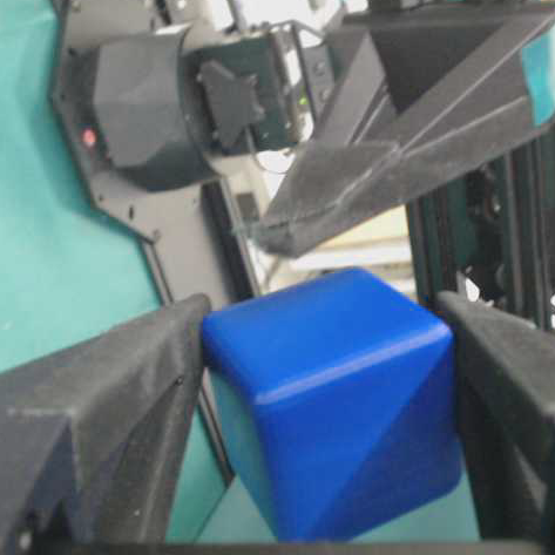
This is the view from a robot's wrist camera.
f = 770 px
Input: Is the blue block seen at 332,367 small enough across to fit a 9 cm opening? Yes or no?
Output: yes
